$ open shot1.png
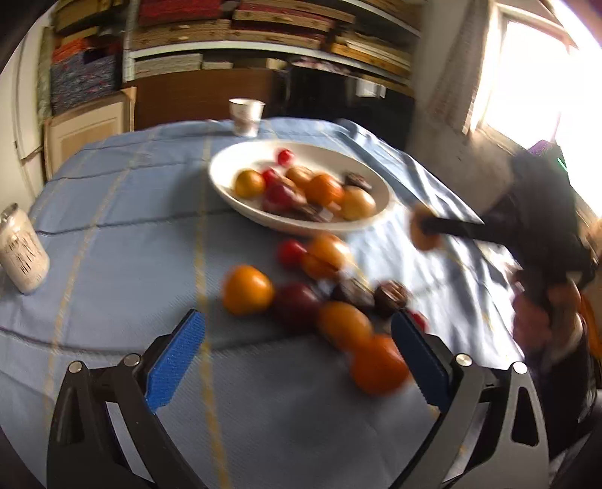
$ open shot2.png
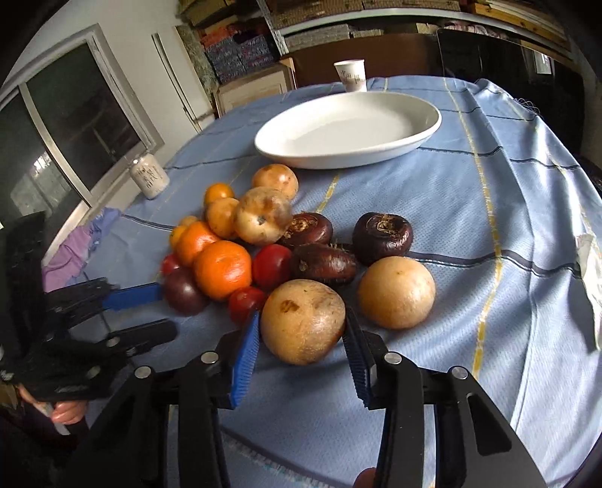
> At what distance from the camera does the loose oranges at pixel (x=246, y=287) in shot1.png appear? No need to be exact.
Approximately 0.16 m
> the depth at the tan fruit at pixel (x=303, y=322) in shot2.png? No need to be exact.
Approximately 0.10 m
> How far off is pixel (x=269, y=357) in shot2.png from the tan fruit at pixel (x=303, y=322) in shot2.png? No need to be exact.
Approximately 0.05 m
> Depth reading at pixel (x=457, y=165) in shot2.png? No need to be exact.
Approximately 0.19 m
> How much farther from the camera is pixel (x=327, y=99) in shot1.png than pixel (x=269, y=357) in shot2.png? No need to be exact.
1.01 m
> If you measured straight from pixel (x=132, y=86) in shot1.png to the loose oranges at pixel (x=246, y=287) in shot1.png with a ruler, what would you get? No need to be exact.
Approximately 1.37 m
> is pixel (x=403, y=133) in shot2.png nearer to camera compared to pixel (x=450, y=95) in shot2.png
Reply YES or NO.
YES
